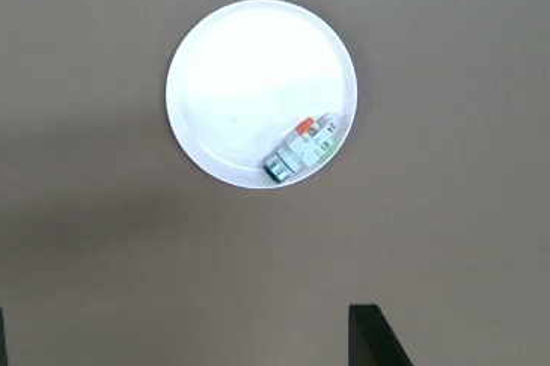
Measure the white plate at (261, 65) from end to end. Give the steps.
True size ≈ 18.5 cm
Edge pixels: (166, 94), (356, 94)
Size in pixels = 356 - 166 = 190 px
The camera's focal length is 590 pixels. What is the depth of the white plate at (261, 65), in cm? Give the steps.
Distance from the camera = focal length · true size / size in pixels = 590 · 18.5 / 190 = 57.4 cm
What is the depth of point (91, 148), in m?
0.590
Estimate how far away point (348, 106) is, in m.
0.569
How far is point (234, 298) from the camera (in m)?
0.612
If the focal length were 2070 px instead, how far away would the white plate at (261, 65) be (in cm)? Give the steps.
Distance from the camera = focal length · true size / size in pixels = 2070 · 18.5 / 190 = 201.6 cm
